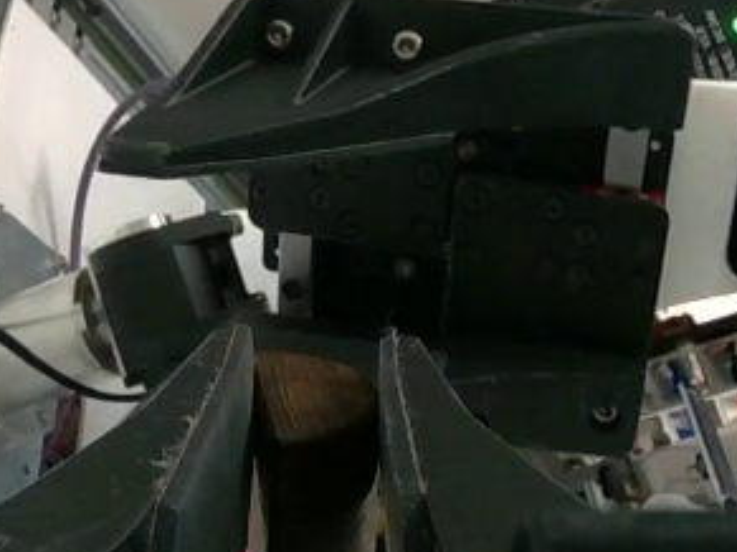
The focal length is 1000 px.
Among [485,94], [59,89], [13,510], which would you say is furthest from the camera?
[59,89]

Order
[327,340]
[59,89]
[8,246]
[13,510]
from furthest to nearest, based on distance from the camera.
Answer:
[59,89]
[8,246]
[327,340]
[13,510]

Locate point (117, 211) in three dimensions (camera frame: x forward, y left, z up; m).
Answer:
(0.774, 0.196, 0.051)

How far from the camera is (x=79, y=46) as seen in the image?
0.805 metres

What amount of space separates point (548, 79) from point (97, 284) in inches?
14.56

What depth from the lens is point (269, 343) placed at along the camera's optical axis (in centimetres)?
23.2

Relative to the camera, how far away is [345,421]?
133 millimetres

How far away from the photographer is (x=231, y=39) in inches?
8.47

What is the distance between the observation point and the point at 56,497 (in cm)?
8.5

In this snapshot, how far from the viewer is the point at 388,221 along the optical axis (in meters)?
0.245

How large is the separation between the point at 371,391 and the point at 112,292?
16.00 inches

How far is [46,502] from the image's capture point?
0.084 meters

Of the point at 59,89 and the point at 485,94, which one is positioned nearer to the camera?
the point at 485,94

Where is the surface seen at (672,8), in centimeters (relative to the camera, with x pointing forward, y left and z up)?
(28.8, -8.9, 7.9)

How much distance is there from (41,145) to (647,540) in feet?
2.349

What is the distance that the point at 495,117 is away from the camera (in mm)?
206

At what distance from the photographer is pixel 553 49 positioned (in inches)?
8.08

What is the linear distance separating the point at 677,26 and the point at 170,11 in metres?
0.758

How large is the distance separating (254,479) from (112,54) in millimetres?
802

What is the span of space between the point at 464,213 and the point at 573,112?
0.039 m

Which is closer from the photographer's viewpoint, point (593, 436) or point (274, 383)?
point (274, 383)

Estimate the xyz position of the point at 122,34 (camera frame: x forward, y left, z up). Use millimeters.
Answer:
(877, 220, 217)
